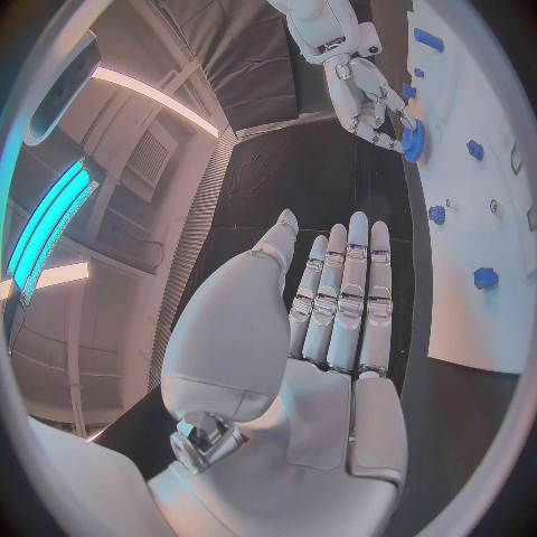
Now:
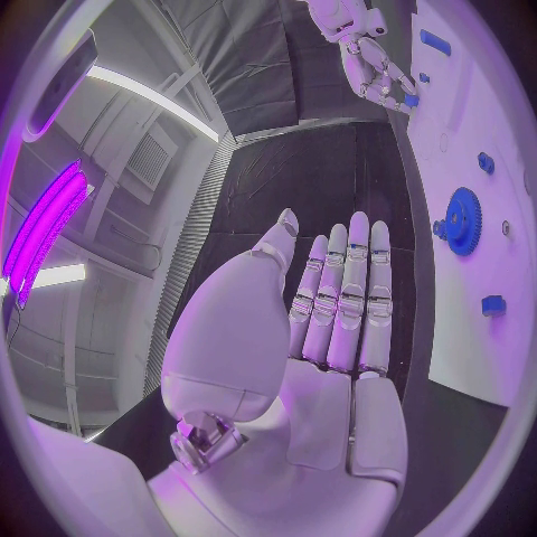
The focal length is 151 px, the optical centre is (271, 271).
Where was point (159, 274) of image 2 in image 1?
[162, 270]
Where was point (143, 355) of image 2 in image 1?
[147, 351]
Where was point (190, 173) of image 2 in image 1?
[191, 170]
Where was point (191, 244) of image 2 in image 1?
[194, 239]
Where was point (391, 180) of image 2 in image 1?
[390, 173]
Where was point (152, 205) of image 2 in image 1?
[153, 202]
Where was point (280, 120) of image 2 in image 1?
[280, 114]
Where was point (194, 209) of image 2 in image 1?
[195, 205]
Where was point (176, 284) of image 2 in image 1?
[179, 280]
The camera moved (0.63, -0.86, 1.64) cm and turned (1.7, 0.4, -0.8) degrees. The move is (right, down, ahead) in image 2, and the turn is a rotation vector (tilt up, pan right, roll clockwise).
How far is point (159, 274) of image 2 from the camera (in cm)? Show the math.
In image 1: (162, 270)
Lens distortion: too large to triangulate
Depth by eye ≈ 134.8 cm
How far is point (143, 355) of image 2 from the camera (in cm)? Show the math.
In image 1: (147, 351)
Lens distortion: too large to triangulate
Depth by eye ≈ 115.0 cm
